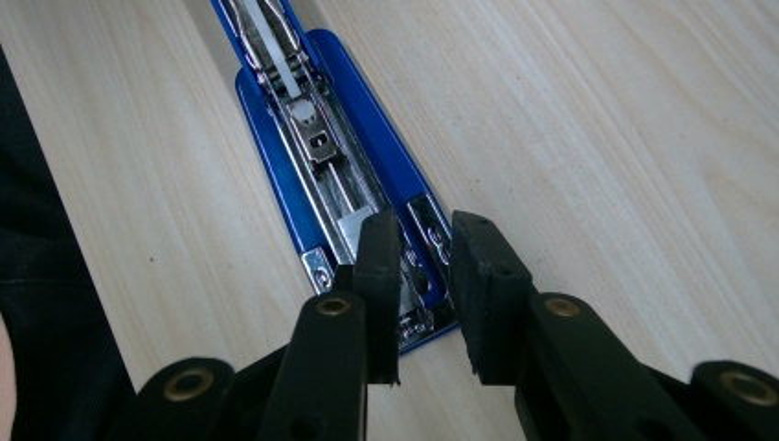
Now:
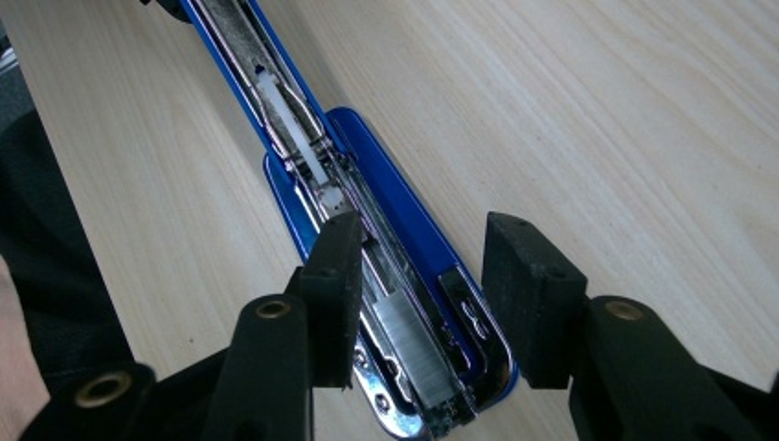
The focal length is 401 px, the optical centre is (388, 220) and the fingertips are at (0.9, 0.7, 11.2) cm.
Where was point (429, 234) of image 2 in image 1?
[400, 162]
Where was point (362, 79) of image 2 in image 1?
[345, 5]
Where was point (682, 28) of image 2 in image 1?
out of view
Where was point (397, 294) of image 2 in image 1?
[363, 211]
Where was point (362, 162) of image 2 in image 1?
[339, 85]
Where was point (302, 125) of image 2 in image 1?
[278, 41]
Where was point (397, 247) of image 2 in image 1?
[367, 168]
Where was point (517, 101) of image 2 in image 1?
[500, 39]
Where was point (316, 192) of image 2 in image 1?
[288, 105]
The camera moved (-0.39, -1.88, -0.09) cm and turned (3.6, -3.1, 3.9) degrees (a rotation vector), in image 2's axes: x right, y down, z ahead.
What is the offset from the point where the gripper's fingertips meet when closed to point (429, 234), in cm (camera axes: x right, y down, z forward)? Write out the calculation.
Same point in image 1: (400, 162)
Lens distortion: small
Corrected for the turn = (400, 162) rotated by (-3.6, 3.1, -3.9) degrees = (418, 186)
Disparity in y = 186 - 234 = -48 px
Pixels from centre = 186 - 220 = -34 px
Depth = (focal length × move down - pixels from centre × move ahead) / disparity = (401 × (-1.88) - (-34) × (-0.09)) / (-48) = (-753.88 - 3.06) / (-48) = -756.94 / (-48) = 15.8 cm
Right of the camera = (x - centre x) × depth / focal length = (429 - 388) × 15.8 / 401 = 1.6 cm
Down from the camera = (y - centre y) × depth / focal length = (234 - 220) × 15.8 / 401 = 0.6 cm
From the fingertips = (right, down, depth) - fingertips = (1.6, 0.6, 15.8) - (0.9, 0.7, 11.2) = (0.7, -0.1, 4.6) cm
Is that point where the fingertips would close? no
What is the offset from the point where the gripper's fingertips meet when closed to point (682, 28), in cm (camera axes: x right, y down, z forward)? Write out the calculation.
Same point in image 1: out of view, so can't triangulate
Estimated depth ≈ 16.7 cm
Right of the camera ≈ 12.4 cm
Down from the camera ≈ -8.1 cm
From the fingertips = (right, down, depth) - fingertips = (12.4, -8.1, 16.7) - (0.9, 0.7, 11.2) = (11.5, -8.8, 5.5) cm
Is that point where the fingertips would close? no
